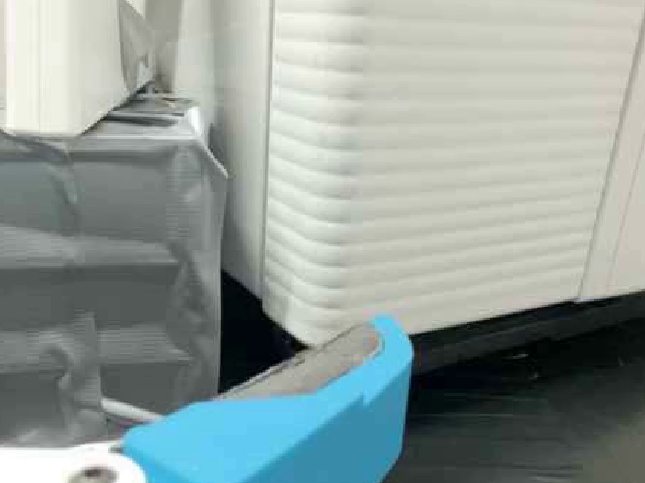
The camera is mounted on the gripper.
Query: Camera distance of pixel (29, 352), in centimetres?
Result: 20.4
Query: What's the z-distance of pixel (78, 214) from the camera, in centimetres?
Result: 19.0
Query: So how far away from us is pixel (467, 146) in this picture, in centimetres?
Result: 20.5
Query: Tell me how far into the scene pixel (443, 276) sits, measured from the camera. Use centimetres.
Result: 21.9
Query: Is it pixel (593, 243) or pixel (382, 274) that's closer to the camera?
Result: pixel (382, 274)
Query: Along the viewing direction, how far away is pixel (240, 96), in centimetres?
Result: 22.5
